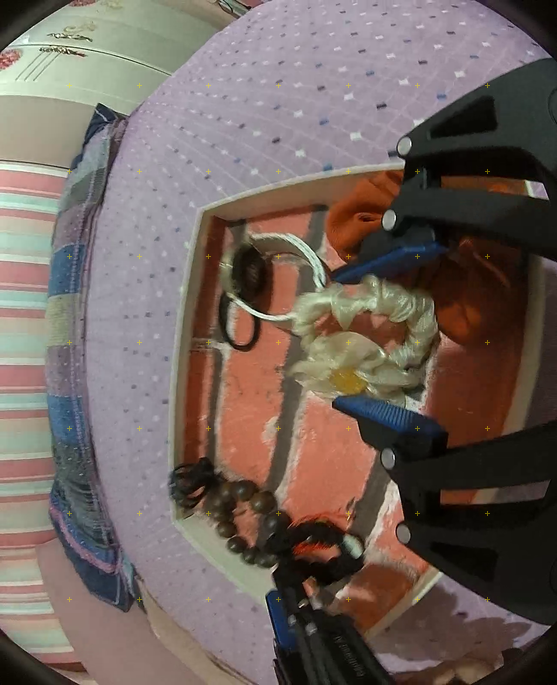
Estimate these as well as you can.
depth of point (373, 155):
14 cm
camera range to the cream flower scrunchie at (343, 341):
12 cm
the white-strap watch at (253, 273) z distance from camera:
18 cm
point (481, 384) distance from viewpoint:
10 cm
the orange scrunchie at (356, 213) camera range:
10 cm
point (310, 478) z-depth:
17 cm
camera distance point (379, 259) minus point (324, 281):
-6 cm
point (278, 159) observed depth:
19 cm
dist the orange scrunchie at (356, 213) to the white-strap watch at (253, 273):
9 cm
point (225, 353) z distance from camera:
23 cm
